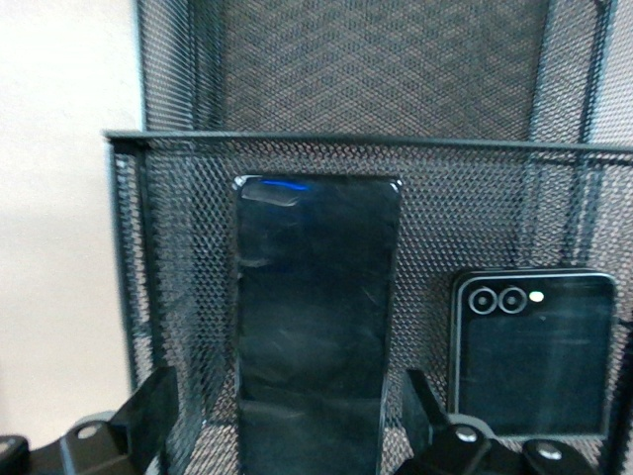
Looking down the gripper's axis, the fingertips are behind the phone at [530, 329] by 10 millimeters.
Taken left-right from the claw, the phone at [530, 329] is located 107 millimeters to the right.
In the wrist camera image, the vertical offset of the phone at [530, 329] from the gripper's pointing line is 18 millimeters up.
